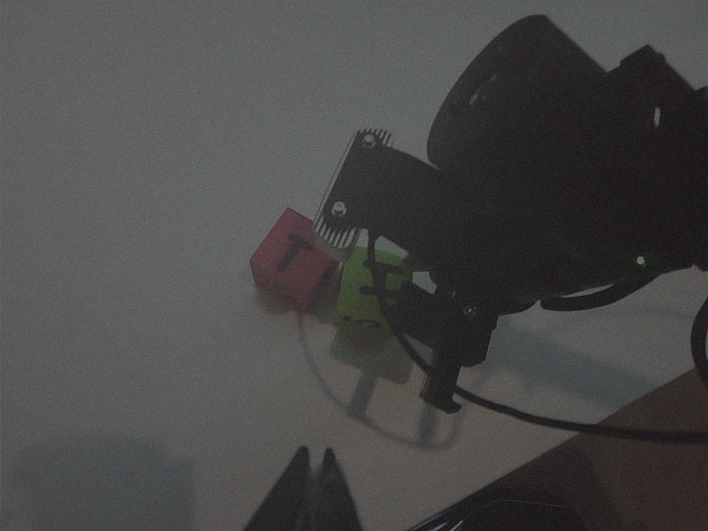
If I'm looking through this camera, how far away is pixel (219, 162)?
436 millimetres

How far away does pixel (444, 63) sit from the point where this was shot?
503 millimetres

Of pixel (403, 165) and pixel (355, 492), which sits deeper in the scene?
pixel (355, 492)

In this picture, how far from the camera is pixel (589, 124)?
161 millimetres

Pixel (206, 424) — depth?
361 millimetres

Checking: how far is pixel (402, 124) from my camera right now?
472 millimetres

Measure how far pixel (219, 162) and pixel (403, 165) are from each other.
232 millimetres

